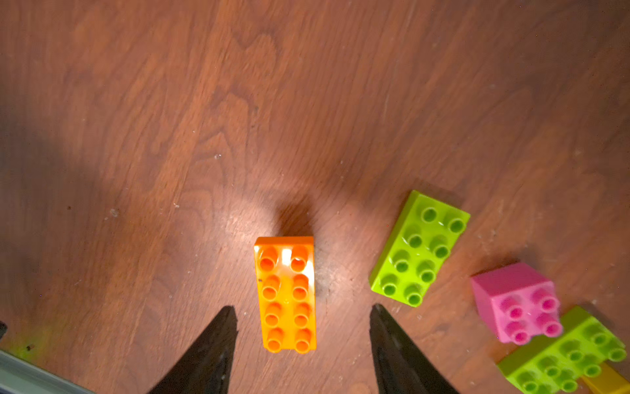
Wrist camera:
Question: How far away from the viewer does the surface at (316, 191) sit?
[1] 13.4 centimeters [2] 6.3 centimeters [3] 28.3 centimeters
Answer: [1] 13.4 centimeters

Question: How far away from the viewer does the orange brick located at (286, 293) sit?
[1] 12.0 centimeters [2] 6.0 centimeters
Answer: [1] 12.0 centimeters

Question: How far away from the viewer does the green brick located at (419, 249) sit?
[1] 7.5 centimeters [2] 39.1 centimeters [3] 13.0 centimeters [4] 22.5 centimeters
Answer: [3] 13.0 centimeters

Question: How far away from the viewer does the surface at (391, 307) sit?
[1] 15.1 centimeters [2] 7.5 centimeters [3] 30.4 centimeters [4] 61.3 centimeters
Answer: [1] 15.1 centimeters

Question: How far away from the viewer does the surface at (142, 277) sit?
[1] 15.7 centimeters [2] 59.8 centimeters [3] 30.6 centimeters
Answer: [1] 15.7 centimeters

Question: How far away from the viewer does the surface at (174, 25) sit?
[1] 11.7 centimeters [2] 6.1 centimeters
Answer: [1] 11.7 centimeters

